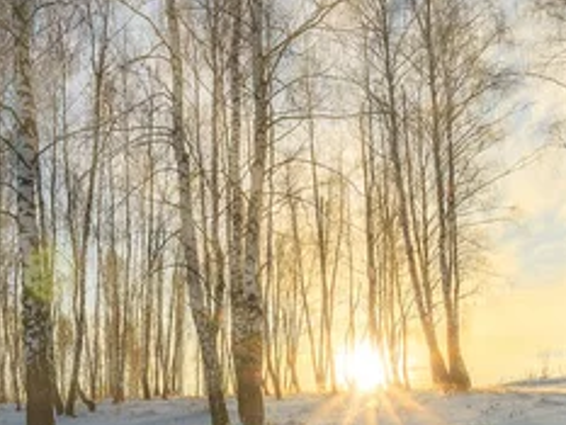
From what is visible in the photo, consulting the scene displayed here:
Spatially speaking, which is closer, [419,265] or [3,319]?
[419,265]

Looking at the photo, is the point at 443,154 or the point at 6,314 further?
the point at 6,314

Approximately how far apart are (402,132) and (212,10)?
7.72 meters

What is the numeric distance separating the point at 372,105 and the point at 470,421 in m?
9.64

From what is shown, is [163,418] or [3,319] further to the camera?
[3,319]

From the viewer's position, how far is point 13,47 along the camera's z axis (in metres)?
8.09

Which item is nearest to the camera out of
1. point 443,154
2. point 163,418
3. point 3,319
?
point 163,418

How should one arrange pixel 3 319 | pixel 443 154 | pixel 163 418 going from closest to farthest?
pixel 163 418, pixel 443 154, pixel 3 319

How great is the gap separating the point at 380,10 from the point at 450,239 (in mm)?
5375

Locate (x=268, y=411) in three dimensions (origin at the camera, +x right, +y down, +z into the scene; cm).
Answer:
(-32, 436, 1377)

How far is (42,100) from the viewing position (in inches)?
518

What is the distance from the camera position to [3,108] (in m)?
7.54

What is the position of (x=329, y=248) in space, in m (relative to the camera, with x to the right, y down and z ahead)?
(1.94, 1.73, 29.41)

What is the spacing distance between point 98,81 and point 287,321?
18.6 metres

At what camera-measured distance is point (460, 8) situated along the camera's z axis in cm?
1613

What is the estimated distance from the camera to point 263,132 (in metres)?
9.37

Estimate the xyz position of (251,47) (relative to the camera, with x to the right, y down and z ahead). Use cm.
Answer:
(-52, -236, 992)

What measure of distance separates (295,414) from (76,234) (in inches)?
358

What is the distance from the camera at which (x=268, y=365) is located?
27086mm

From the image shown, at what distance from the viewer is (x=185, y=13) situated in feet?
37.6

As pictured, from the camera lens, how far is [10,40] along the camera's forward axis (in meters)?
8.21

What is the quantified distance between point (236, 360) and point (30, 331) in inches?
120

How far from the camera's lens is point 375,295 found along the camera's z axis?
920 inches
